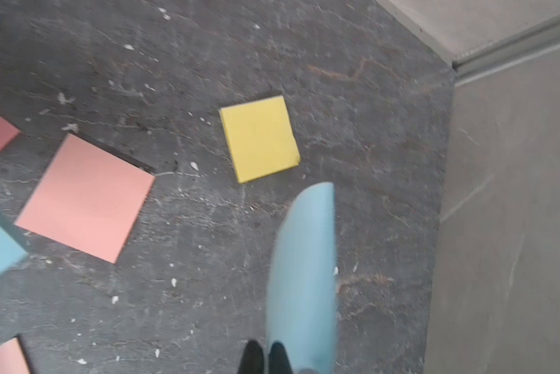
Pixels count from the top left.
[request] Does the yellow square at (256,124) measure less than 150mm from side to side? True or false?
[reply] true
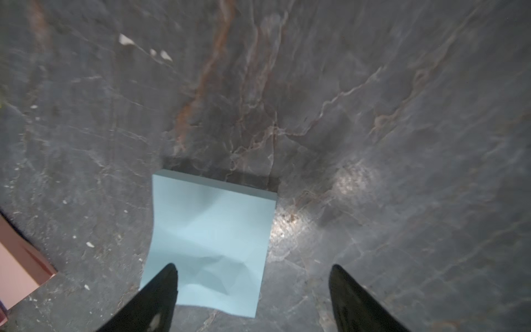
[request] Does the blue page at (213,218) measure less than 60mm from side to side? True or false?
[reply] false
